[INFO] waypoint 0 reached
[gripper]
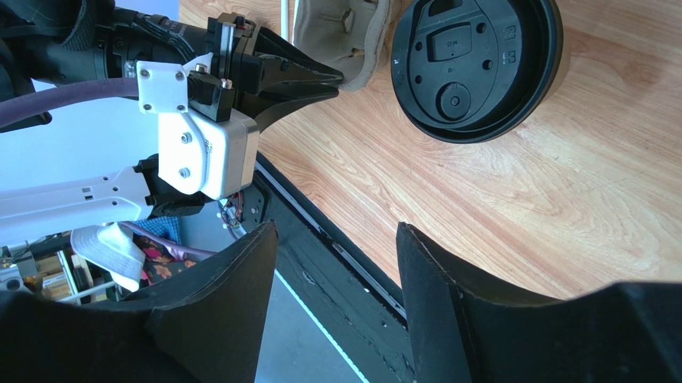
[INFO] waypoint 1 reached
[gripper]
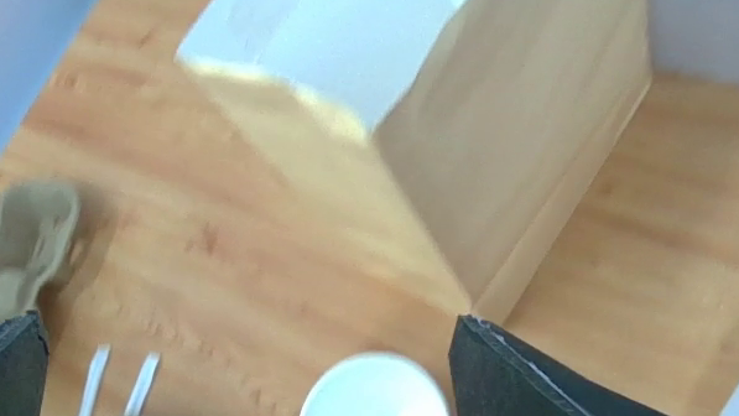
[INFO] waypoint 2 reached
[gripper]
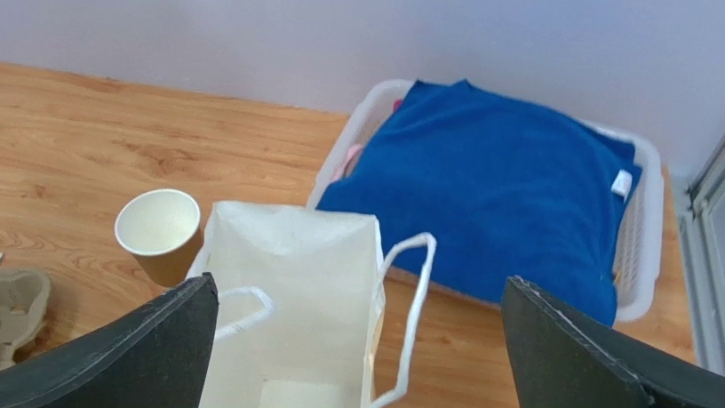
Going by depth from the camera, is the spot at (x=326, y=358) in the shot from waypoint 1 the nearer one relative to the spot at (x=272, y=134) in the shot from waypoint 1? no
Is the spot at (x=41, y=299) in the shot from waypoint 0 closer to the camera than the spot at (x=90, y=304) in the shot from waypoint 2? yes
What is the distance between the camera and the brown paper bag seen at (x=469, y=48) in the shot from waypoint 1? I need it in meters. approx. 0.34m
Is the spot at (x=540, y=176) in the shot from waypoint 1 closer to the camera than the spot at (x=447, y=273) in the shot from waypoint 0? no
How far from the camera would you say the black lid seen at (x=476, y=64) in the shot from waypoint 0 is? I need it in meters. approx. 0.16m
